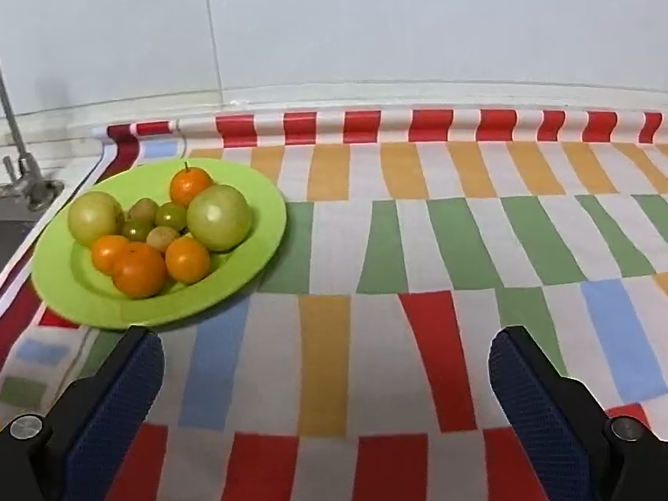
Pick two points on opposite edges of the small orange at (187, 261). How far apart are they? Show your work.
True size ≈ 3.4 cm
Edges: (170, 244), (203, 277)
Size in pixels = √((203 − 170)² + (277 − 244)²) = 47 px
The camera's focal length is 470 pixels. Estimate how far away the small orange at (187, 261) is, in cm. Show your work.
Distance from the camera = focal length × true size / size in pixels = 470 × 3.4 / 47 = 34.0 cm
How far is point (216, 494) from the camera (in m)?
0.202
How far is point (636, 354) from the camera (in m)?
0.250
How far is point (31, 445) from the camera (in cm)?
6.1
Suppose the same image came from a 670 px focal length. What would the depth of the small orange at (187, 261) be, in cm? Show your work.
Distance from the camera = focal length × true size / size in pixels = 670 × 3.4 / 47 = 48.5 cm
